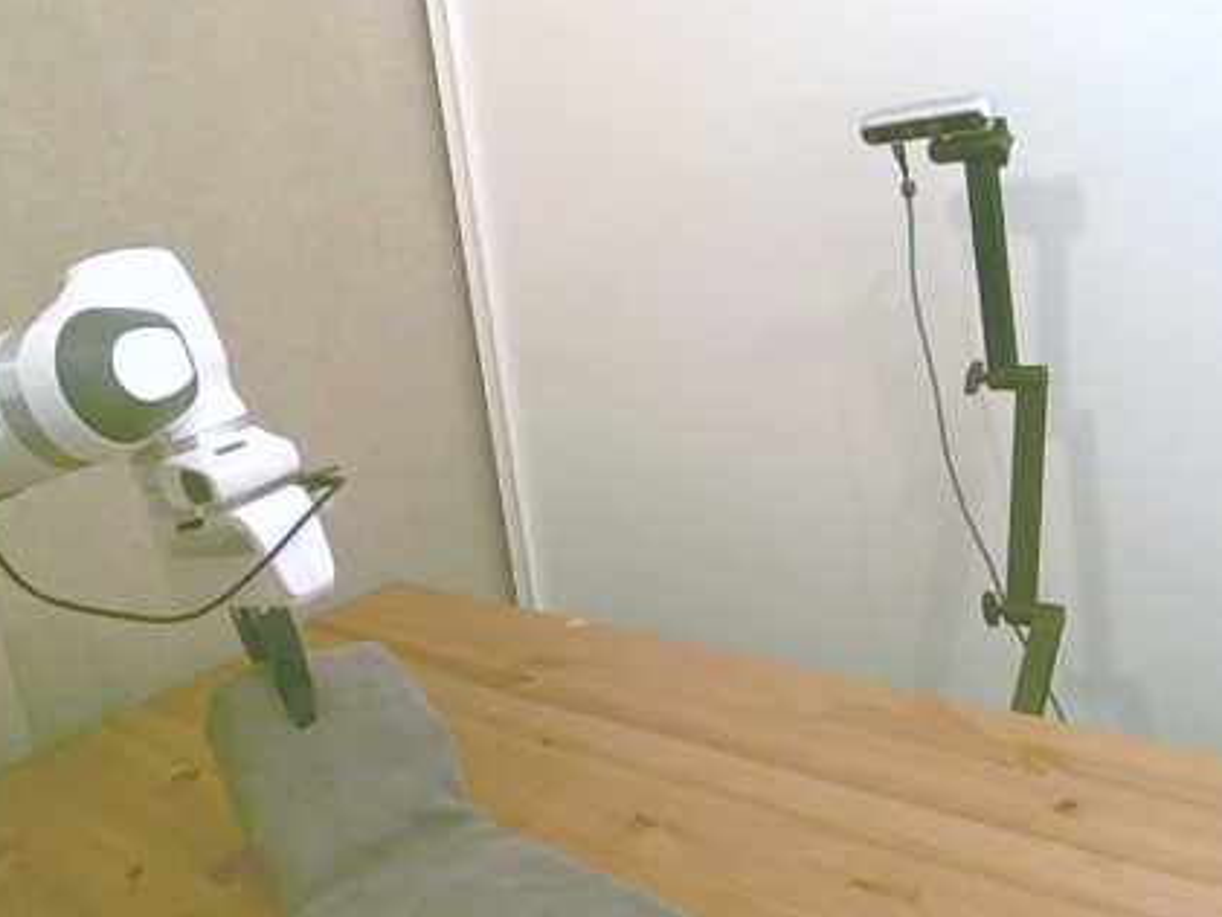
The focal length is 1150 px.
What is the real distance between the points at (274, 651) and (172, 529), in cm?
12.0
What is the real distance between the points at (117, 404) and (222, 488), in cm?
8.4
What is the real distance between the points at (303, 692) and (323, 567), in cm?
12.8
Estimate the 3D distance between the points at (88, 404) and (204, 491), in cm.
10.1
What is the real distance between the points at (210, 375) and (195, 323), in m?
0.035
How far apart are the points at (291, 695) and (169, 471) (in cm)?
18.0
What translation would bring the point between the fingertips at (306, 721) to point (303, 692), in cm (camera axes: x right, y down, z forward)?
0.1, -2.3, -1.1
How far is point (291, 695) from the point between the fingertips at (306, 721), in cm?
2.9
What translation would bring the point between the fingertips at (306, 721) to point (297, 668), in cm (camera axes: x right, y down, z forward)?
-0.2, -4.0, -1.6
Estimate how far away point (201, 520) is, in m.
0.766
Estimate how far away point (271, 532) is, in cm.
71.5
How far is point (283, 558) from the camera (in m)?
0.715
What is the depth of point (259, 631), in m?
0.797
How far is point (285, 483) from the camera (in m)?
0.741
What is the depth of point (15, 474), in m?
0.692
